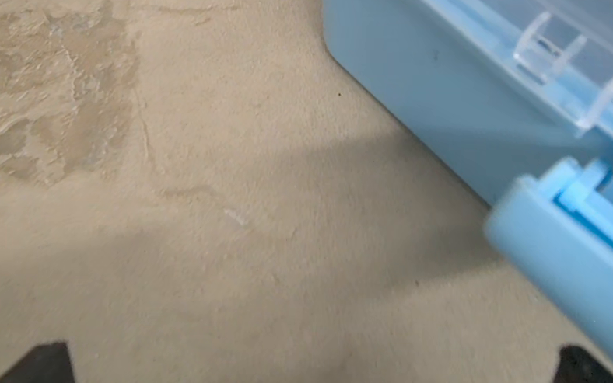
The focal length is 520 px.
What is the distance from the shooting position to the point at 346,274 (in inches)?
6.74

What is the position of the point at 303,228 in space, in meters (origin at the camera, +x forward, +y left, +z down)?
(0.177, 0.001, 0.010)

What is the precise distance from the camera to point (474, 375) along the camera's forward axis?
159 millimetres

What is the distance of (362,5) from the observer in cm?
16.0

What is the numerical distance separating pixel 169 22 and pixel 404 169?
11.4 cm

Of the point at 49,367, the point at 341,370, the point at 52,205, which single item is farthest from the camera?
the point at 52,205

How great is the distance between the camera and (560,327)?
0.537ft

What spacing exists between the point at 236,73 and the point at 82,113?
59 millimetres

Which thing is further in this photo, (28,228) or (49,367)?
(28,228)

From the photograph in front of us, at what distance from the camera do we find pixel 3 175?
187 mm

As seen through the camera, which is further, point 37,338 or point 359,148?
point 359,148

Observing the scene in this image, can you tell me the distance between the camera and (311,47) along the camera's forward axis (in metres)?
0.206

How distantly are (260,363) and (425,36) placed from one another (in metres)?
0.099

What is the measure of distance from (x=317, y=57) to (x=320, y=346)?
100 mm

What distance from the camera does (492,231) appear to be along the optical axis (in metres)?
0.078

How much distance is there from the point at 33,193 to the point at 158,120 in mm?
47

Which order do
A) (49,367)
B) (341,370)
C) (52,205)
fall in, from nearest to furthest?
1. (49,367)
2. (341,370)
3. (52,205)

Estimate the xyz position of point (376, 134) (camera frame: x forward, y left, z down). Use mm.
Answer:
(191, -25, -21)

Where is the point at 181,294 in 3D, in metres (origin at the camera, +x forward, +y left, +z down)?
(0.170, 0.038, 0.027)

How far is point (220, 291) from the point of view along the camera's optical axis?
0.170 m

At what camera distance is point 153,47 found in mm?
208
